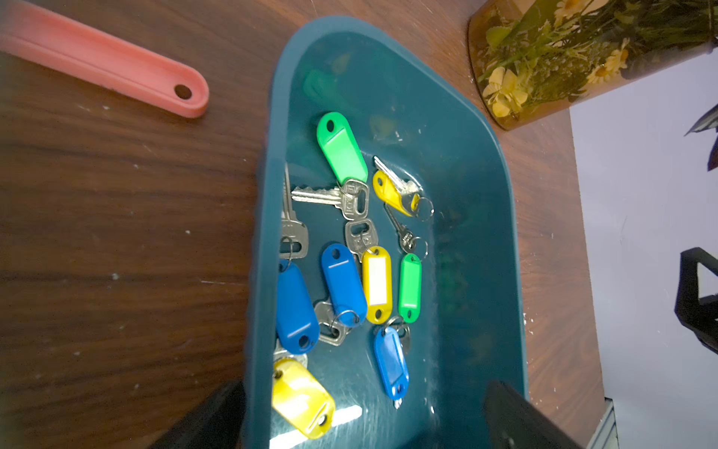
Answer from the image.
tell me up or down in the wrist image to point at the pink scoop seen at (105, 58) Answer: up
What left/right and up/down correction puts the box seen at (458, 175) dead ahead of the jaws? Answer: 0.074 m right and 0.045 m up
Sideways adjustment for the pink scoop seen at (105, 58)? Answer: 0.101 m left
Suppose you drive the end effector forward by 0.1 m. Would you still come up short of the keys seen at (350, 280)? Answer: no
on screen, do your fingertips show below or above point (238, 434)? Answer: above
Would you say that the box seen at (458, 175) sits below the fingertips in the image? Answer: no
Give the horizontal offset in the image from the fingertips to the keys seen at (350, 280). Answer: 0.006 m left
